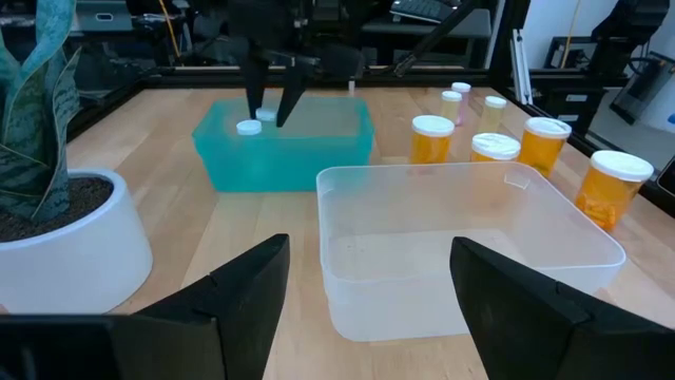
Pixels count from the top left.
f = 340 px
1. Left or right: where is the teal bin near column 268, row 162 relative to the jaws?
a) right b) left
b
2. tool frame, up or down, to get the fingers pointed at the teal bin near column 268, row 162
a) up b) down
b
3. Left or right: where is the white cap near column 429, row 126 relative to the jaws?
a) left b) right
b
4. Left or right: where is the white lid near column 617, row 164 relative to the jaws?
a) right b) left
a
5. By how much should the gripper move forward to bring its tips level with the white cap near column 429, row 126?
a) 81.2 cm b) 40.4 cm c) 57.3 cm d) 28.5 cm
d
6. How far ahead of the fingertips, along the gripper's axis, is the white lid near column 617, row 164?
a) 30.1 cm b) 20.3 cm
b
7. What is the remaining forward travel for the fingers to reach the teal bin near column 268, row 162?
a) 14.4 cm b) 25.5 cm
b
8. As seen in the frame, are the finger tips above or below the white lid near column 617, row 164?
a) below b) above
a
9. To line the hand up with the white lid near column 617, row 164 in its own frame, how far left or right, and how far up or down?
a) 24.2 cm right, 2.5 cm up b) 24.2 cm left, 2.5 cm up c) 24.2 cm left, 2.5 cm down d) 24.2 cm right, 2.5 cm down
d
